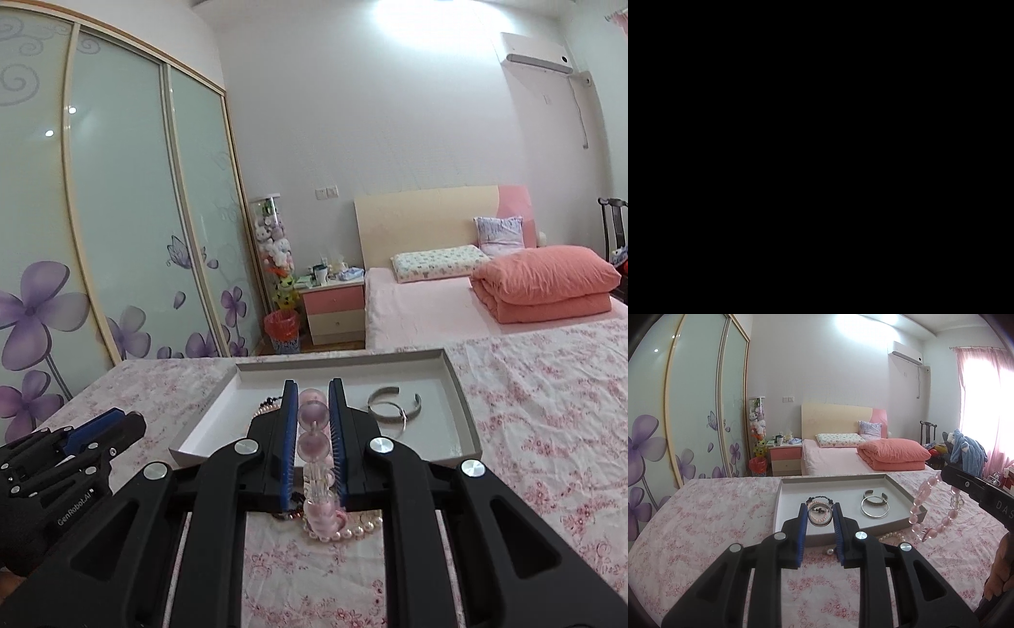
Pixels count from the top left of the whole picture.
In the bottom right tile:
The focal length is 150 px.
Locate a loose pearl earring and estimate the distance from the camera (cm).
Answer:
[830,551], 22.1 cm

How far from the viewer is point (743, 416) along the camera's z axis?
6.293 feet

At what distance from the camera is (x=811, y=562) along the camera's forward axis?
0.21 meters

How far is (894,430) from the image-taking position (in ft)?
8.25

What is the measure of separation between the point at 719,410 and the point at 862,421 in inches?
81.01

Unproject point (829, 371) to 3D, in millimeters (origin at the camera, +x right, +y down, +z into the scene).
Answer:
(140, -1569, 1954)

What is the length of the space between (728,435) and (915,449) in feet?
6.70

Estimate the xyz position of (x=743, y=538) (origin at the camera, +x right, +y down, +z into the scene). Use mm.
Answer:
(-147, 128, 236)

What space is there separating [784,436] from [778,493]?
1.96 metres

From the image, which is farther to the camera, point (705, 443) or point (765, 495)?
point (705, 443)

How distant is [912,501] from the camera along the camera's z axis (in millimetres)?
315

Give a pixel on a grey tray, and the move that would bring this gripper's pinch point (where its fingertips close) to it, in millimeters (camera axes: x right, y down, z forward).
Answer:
[893, 483], offset (218, 0, 273)

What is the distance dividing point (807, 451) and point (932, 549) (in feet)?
5.41

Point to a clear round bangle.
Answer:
(819, 515)

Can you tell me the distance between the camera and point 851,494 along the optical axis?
0.39 meters

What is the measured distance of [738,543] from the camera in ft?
0.74

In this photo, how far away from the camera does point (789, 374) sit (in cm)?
187.6

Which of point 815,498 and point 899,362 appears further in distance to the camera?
point 899,362

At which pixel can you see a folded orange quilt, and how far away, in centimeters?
[892,455], 123.0 centimeters

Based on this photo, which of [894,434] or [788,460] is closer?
[788,460]

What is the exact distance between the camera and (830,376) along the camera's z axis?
6.522 ft
